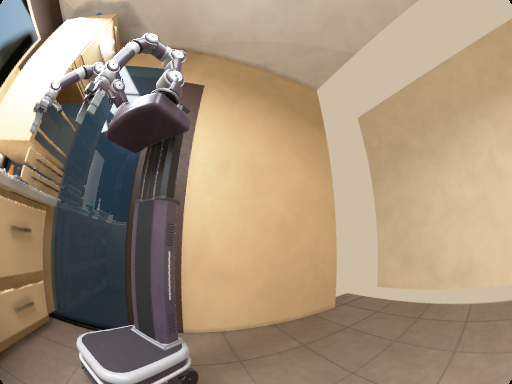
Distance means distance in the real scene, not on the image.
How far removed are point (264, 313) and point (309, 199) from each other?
1.136 metres

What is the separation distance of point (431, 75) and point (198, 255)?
11.475 feet

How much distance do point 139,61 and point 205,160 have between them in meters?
1.414

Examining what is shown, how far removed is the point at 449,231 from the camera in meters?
1.341

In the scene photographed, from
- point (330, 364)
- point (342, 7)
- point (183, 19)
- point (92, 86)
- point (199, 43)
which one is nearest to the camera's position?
point (92, 86)

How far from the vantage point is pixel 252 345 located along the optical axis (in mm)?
1005

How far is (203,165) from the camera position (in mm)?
1486

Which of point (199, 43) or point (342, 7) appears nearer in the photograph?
point (342, 7)

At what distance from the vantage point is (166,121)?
2.255 ft

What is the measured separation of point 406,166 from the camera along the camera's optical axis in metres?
2.006

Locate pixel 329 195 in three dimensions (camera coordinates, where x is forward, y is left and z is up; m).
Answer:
(1.949, -0.788, -0.038)

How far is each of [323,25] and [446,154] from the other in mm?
2030

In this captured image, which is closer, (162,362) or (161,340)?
(162,362)

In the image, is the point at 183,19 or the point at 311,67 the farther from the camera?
the point at 311,67

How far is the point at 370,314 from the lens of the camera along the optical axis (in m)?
1.289

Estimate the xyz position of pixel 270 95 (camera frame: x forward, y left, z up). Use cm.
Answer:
(197.8, -16.4, 109.4)

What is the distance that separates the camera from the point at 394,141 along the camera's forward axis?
86.33 inches

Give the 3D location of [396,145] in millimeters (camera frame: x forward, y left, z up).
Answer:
(2162, -2004, 663)

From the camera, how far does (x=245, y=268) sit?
1418mm

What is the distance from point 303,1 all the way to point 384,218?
282.6 centimetres

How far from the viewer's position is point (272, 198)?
1.662 metres

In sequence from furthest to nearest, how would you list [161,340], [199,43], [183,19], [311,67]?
1. [311,67]
2. [199,43]
3. [183,19]
4. [161,340]

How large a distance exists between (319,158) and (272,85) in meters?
1.035
